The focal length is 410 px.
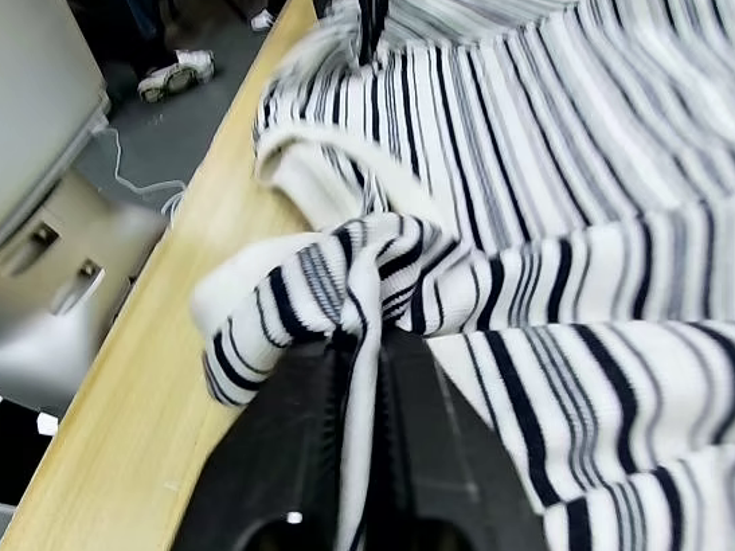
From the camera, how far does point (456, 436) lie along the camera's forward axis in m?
0.059

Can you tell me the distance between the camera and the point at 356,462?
2.64 inches

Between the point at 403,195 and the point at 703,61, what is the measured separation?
0.484ft

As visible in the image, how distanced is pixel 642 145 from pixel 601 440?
124mm

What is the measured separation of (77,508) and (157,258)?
0.357 ft

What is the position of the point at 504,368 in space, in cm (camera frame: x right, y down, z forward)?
(3.3, 2.3, 9.8)

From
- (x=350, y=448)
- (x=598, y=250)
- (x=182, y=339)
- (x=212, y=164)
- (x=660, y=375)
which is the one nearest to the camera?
(x=350, y=448)

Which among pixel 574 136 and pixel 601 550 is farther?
pixel 574 136

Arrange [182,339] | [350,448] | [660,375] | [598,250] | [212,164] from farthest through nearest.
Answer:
1. [212,164]
2. [182,339]
3. [598,250]
4. [660,375]
5. [350,448]

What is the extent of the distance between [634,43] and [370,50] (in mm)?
133

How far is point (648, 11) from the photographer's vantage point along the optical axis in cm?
21.4

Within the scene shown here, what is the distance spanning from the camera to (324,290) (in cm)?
8.4

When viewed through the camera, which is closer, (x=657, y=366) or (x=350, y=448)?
(x=350, y=448)

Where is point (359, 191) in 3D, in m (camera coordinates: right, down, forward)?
(-0.003, -0.033, 0.166)

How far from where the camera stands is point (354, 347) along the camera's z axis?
0.259 feet

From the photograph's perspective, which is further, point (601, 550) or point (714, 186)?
point (714, 186)

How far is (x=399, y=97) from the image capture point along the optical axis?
0.213 meters

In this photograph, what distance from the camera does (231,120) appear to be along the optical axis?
0.251 metres

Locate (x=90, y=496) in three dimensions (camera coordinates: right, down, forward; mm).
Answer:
(-91, 73, 128)

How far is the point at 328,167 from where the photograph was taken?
0.583 ft

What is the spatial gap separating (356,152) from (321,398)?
0.456ft

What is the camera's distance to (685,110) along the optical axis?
168mm

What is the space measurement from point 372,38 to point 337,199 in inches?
4.92
